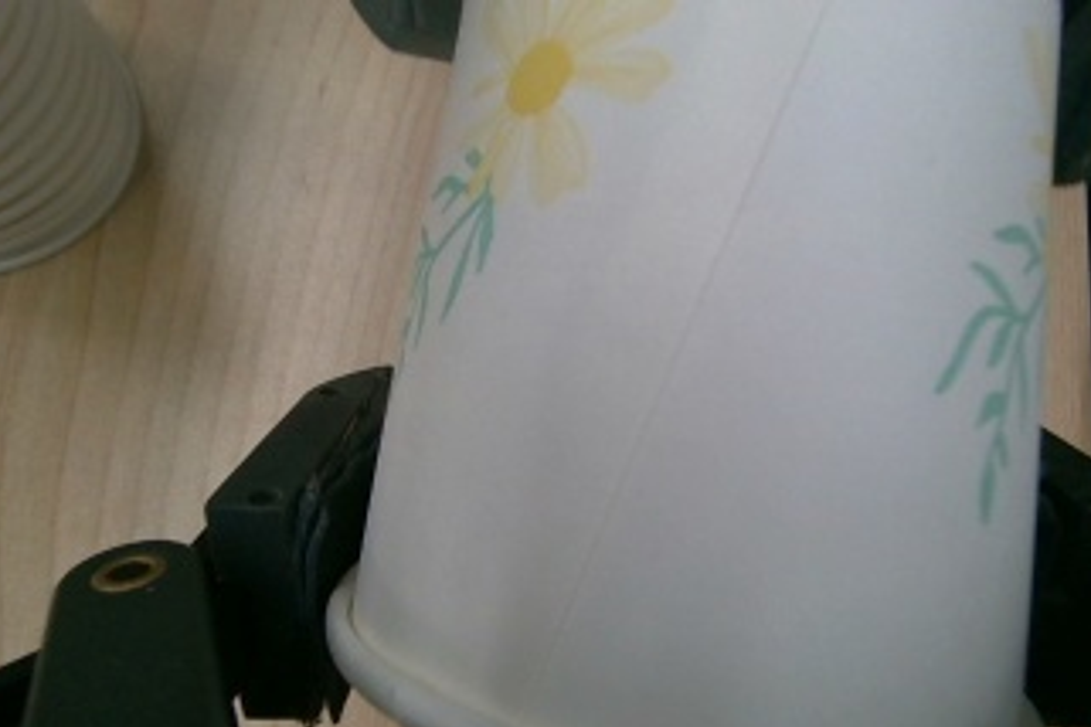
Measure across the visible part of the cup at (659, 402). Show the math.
Physical size ≈ 5.6 cm
Opposite edges: (391, 396), (1036, 412)
Apparent size = √((1036 − 391)² + (412 − 396)²) = 645 px
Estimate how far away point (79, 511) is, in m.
0.155
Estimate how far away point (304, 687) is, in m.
0.074
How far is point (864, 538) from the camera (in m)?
0.056
